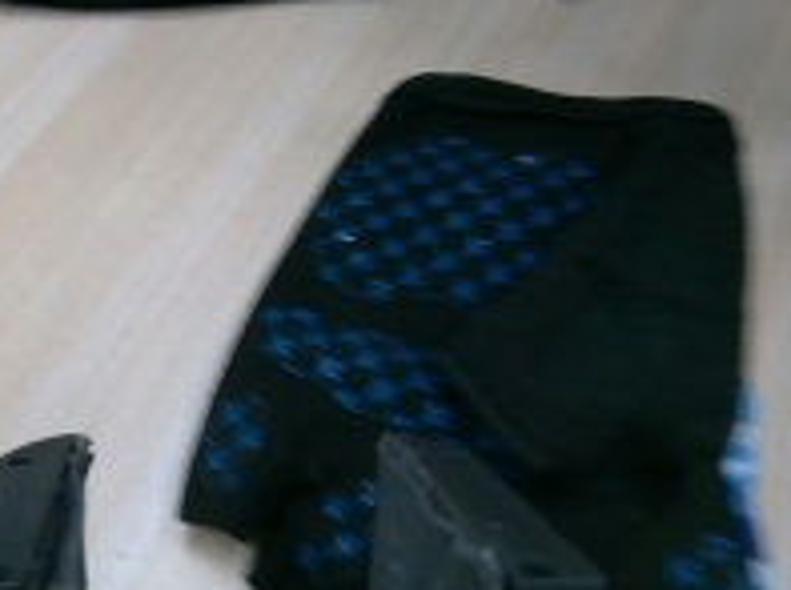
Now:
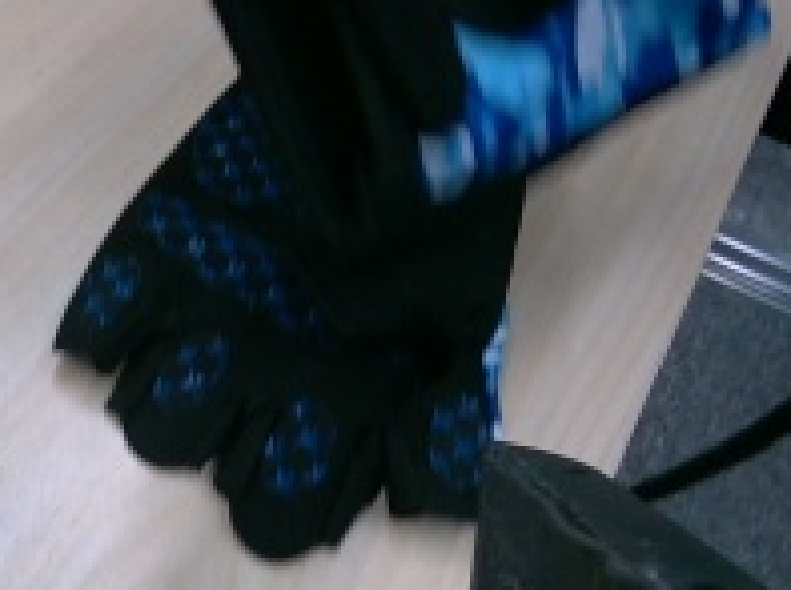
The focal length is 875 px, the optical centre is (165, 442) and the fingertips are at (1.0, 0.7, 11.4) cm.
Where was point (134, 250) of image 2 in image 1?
[256, 385]
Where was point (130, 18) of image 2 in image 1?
[224, 75]
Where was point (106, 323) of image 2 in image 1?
[235, 481]
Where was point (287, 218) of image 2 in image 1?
[439, 309]
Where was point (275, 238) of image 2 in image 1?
[426, 342]
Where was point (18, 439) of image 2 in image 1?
out of view
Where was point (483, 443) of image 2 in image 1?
out of view
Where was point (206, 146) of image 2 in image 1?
[328, 233]
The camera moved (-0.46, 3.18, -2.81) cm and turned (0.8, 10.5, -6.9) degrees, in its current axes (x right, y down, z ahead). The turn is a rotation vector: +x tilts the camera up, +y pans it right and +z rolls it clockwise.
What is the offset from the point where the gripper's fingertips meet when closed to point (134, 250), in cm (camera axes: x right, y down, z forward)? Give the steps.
Match in image 1: (256, 385)
Lens distortion: small
Corrected for the turn = (256, 385) rotated by (-0.8, -10.5, 6.9) degrees = (101, 399)
Parallax in y = 399 − 250 = 149 px
Pixels from centre = 399 − 442 = -43 px
Depth = (focal length × move down − pixels from centre × move ahead) / parallax = (875 × 3.18 − (-43) × (-2.81)) / 149 = (2782.5 − 120.83) / 149 = 2661.67 / 149 = 17.9 cm
Right of the camera = (x − centre x) × depth / focal length = (134 − 165) × 17.9 / 875 = -0.6 cm
Down from the camera = (y − centre y) × depth / focal length = (250 − 442) × 17.9 / 875 = -3.9 cm
Offset = (right, down, depth) − fingertips = (-0.6, -3.9, 17.9) − (1.0, 0.7, 11.4) = (-1.6, -4.6, 6.5) cm
Between the fingers? no
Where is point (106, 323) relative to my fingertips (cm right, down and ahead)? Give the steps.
Match in image 1: (235, 481)
Lens distortion: small
Corrected for the turn = (235, 481) rotated by (-0.8, -10.5, 6.9) degrees = (69, 492)
Parallax in y = 492 − 323 = 169 px
Pixels from centre = 492 − 442 = 50 px
Depth = (focal length × move down − pixels from centre × move ahead) / parallax = (875 × 3.18 − 50 × (-2.81)) / 169 = (2782.5 − (-140.5)) / 169 = 2923 / 169 = 17.3 cm
Right of the camera = (x − centre x) × depth / focal length = (106 − 165) × 17.3 / 875 = -1.2 cm
Down from the camera = (y − centre y) × depth / focal length = (323 − 442) × 17.3 / 875 = -2.4 cm
Offset = (right, down, depth) − fingertips = (-1.2, -2.4, 17.3) − (1.0, 0.7, 11.4) = (-2.2, -3.1, 5.9) cm
Between the fingers? no
